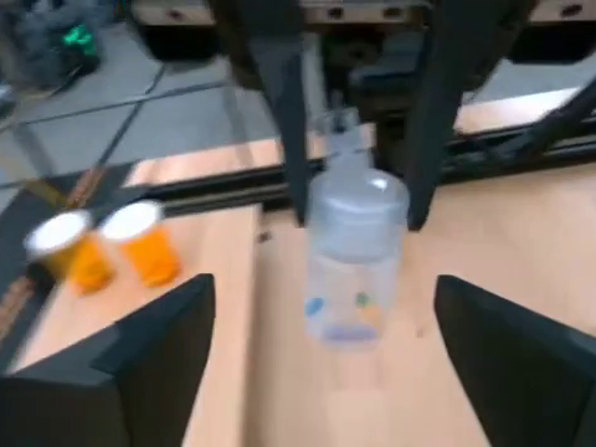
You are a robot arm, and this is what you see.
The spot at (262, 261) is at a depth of 42.3cm.
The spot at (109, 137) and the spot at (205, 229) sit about 278.8cm from each other.
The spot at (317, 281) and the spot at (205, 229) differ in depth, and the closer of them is the spot at (317, 281).
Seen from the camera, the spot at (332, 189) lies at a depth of 12.2cm.
